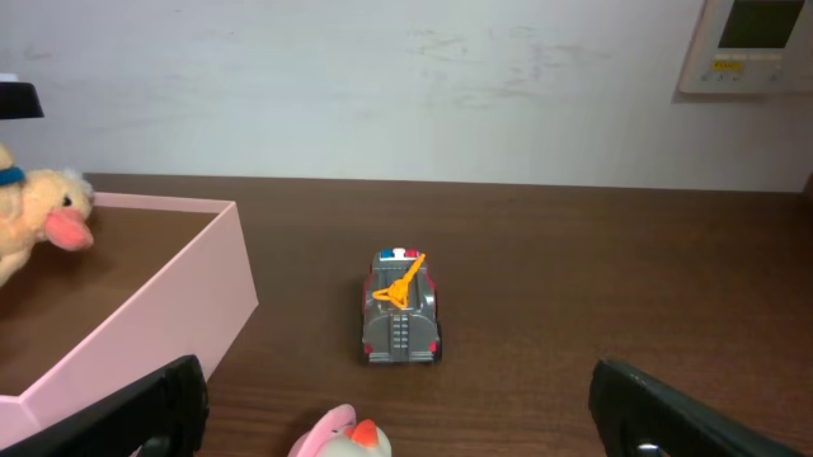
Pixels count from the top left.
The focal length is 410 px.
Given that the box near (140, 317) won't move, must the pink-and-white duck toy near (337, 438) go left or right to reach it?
Left.

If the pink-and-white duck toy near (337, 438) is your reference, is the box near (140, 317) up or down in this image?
Up.

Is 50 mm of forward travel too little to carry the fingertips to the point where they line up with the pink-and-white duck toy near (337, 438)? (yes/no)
Yes.

